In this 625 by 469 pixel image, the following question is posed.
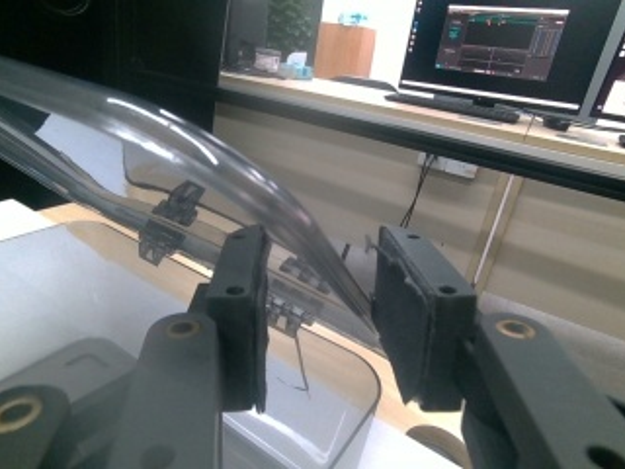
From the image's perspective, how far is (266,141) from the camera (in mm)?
1581

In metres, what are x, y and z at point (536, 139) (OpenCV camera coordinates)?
(0.595, -0.254, 1.170)

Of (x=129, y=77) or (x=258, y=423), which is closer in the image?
(x=258, y=423)

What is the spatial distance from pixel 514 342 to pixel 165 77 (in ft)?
4.609

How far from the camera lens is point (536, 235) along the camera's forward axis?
4.100 feet

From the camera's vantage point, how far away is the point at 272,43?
7.025 feet

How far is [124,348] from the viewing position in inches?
12.23

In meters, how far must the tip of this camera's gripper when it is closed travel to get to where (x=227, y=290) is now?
0.041

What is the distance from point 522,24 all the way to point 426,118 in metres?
0.491

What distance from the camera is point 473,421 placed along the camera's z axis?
0.072 meters

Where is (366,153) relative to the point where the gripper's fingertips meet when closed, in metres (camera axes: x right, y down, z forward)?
(0.171, -0.271, 1.285)

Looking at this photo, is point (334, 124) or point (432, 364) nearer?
point (432, 364)

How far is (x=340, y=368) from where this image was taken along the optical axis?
20.4cm

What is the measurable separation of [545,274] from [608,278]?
14.5 centimetres

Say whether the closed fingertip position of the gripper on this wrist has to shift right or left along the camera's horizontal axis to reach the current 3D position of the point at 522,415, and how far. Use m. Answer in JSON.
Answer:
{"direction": "right", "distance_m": 0.025}

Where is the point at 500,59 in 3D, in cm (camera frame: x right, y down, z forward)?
(62.3, -58.1, 144.4)

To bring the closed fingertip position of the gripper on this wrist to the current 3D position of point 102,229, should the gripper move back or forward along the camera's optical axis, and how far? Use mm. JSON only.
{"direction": "forward", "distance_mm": 168}

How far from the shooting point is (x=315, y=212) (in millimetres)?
1574

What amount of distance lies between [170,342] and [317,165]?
1.465m

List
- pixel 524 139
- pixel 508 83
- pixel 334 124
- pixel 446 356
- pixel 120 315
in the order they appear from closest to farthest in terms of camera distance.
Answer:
1. pixel 446 356
2. pixel 120 315
3. pixel 334 124
4. pixel 524 139
5. pixel 508 83

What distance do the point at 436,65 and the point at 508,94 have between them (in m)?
0.270

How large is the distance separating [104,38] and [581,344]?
1913mm

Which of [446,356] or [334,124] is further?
[334,124]

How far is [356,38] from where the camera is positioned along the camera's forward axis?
6.438 ft

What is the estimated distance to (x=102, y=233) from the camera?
0.926 ft

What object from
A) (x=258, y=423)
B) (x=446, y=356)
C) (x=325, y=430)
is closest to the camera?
(x=446, y=356)

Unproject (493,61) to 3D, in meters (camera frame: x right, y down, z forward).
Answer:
(0.602, -0.580, 1.457)
